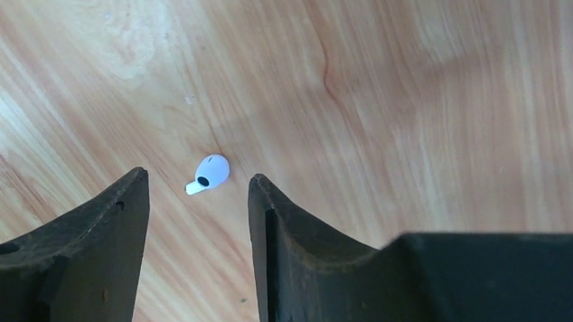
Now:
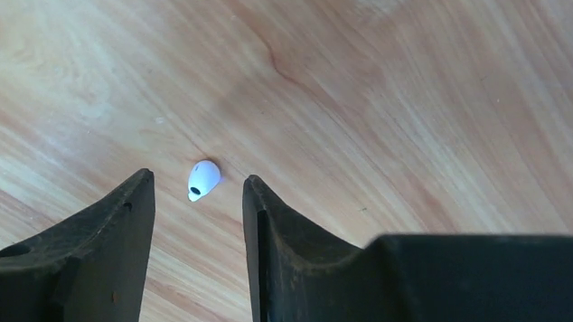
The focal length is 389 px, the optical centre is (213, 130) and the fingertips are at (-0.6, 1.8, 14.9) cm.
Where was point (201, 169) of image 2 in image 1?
[213, 161]
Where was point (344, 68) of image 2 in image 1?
[385, 100]
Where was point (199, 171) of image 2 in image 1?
[210, 163]
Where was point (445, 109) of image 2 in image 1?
[454, 166]
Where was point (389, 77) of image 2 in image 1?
[419, 121]
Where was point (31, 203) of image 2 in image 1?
[6, 152]
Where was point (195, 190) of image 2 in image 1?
[203, 180]
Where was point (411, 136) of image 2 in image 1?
[417, 183]
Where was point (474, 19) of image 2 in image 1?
[509, 92]
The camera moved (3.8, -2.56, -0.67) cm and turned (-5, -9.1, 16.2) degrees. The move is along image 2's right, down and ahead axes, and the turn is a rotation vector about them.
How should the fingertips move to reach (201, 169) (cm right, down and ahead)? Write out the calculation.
Match in image 1: (213, 161)
Lens distortion: small
With the camera's turn undone = (213, 161) rotated by (5, 9.1, -16.2) degrees = (278, 118)
Shift in x = 278 − 201 = 77 px
Pixels from centre = 278 − 213 = 65 px
Depth = (focal length × move right − pixels from centre × move ahead) / shift = (389 × 3.8 − 65 × (-0.67)) / 77 = (1478.2 − (-43.55)) / 77 = 1521.75 / 77 = 19.8 cm
Right of the camera = (x − centre x) × depth / focal length = (201 − 213) × 19.8 / 389 = -0.6 cm
Down from the camera = (y − centre y) × depth / focal length = (169 − 130) × 19.8 / 389 = 2.0 cm
From the fingertips = (right, down, depth) − fingertips = (-0.6, 2.0, 19.8) − (-0.6, 1.8, 14.9) = (0.0, 0.2, 4.9) cm
Is that point where the fingertips would close? no
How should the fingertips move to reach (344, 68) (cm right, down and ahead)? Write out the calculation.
Match in image 1: (385, 100)
Lens distortion: small
With the camera's turn undone = (385, 100) rotated by (5, 9.1, -16.2) degrees = (446, 0)
Shift in x = 446 − 344 = 102 px
Pixels from centre = 446 − 213 = 233 px
Depth = (focal length × move right − pixels from centre × move ahead) / shift = (389 × 3.8 − 233 × (-0.67)) / 102 = (1478.2 − (-156.11)) / 102 = 1634.31 / 102 = 16.0 cm
Right of the camera = (x − centre x) × depth / focal length = (344 − 213) × 16.0 / 389 = 5.4 cm
Down from the camera = (y − centre y) × depth / focal length = (68 − 130) × 16.0 / 389 = -2.6 cm
From the fingertips = (right, down, depth) − fingertips = (5.4, -2.6, 16.0) − (-0.6, 1.8, 14.9) = (6.0, -4.4, 1.1) cm
Is that point where the fingertips would close? no
